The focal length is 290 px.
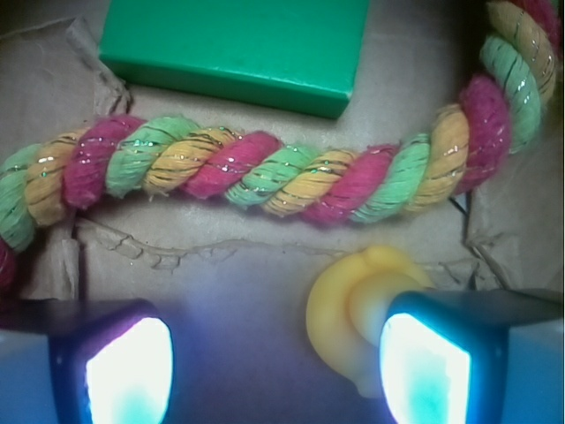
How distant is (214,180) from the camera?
0.063 meters

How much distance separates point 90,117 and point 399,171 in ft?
0.265

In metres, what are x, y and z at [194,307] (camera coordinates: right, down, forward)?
(-0.019, 0.024, 0.076)

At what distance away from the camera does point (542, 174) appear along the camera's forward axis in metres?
0.075

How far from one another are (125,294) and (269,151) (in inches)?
2.09

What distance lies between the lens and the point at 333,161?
64 millimetres

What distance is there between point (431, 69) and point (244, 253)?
73mm

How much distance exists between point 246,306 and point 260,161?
38 mm

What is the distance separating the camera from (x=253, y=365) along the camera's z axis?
0.075m

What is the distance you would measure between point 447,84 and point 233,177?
66 mm

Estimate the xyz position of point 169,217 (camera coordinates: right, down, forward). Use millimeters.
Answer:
(-26, 0, 77)

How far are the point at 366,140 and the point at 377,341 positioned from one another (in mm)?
51

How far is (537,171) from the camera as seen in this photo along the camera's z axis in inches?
2.95

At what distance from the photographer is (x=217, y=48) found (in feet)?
0.218

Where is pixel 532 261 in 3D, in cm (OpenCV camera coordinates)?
(7.3, 1.2, 7.4)

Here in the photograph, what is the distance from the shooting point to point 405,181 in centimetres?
6.1

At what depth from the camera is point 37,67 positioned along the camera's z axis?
3.09 inches

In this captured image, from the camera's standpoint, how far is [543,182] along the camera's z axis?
7.5cm
